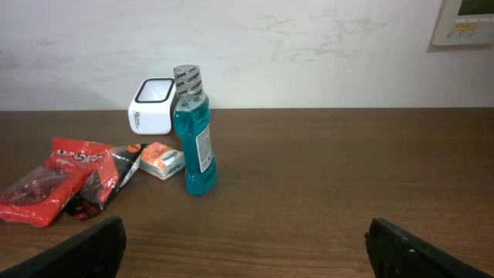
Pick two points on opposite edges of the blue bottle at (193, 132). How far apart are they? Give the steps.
True size ~ 17.7 cm
Opposite edges: (185, 65), (201, 195)
Apparent size = sqrt((201 - 185)**2 + (195 - 65)**2) = 131 px
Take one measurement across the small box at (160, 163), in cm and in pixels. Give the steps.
True size ~ 5.4 cm
Opposite edges: (155, 175), (169, 146)
Apparent size = sqrt((169 - 155)**2 + (175 - 146)**2) = 32 px
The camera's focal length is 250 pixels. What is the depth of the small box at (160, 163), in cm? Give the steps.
Distance from the camera = focal length * true size / apparent size = 250 * 5.4 / 32 = 42.2 cm
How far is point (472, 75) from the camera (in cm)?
55.4
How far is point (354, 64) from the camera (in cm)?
56.6
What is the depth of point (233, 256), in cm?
27.3
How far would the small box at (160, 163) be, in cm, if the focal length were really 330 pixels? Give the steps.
Distance from the camera = focal length * true size / apparent size = 330 * 5.4 / 32 = 55.7 cm
